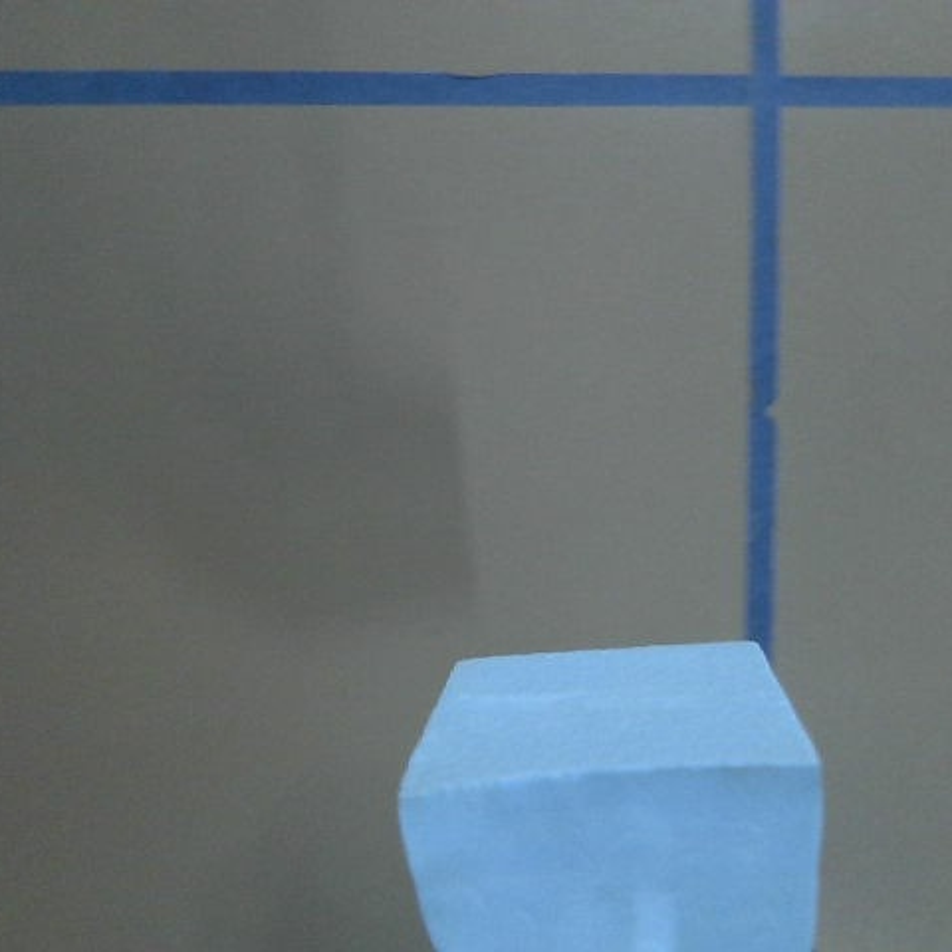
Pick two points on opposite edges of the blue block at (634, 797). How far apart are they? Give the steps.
True span ≈ 6.5 cm
Edges: (401, 797), (820, 797)
Span in the image = 820 − 401 = 419 px
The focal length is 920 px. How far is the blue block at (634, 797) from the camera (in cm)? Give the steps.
Depth = focal length × true span ÷ span in the image = 920 × 6.5 ÷ 419 = 14.3 cm
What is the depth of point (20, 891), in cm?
28.3
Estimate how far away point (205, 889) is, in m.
0.290
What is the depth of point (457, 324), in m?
0.289
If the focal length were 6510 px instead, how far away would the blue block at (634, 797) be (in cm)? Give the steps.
Depth = focal length × true span ÷ span in the image = 6510 × 6.5 ÷ 419 = 101.0 cm
